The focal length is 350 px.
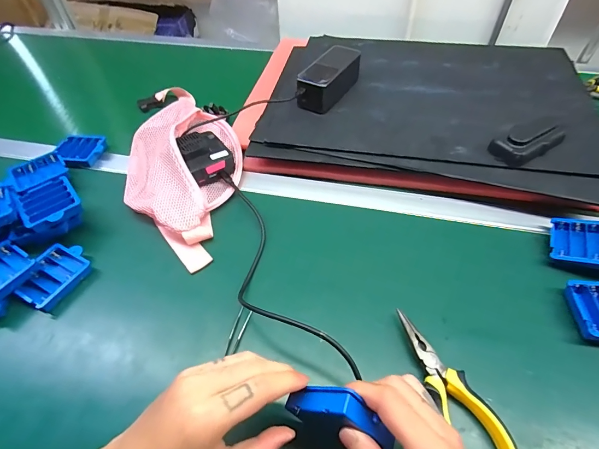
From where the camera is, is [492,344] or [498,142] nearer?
[492,344]

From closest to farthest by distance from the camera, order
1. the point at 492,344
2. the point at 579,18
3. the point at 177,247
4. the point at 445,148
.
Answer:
the point at 492,344 → the point at 177,247 → the point at 445,148 → the point at 579,18

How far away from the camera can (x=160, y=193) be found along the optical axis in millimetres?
464

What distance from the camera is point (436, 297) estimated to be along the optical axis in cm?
39.8

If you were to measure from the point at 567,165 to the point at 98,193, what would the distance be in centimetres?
64.0

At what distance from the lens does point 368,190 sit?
48.8 cm

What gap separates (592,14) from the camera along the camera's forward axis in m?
0.845

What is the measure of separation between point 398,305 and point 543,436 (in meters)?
0.165

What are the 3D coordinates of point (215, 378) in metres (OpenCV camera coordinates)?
(-0.057, 0.103, 0.232)

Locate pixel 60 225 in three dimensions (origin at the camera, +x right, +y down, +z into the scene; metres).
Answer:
(-0.299, 0.002, 0.433)

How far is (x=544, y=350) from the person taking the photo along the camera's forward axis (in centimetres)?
35.3

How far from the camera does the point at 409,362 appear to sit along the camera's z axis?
13.34 inches

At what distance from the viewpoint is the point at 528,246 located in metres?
0.430

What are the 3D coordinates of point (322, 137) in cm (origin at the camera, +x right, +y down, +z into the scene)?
(3.4, -12.6, 50.4)

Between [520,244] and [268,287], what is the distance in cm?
31.7

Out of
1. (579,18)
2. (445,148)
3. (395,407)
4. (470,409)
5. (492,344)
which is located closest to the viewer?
(395,407)

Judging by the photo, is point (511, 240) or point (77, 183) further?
point (77, 183)

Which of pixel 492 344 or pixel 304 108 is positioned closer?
pixel 492 344

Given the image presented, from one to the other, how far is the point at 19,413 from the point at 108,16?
150.6 cm

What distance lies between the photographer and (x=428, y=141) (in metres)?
0.491

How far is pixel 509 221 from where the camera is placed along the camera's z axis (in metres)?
0.450

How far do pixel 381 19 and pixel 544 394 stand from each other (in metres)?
0.974

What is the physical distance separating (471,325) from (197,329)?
29.6 centimetres
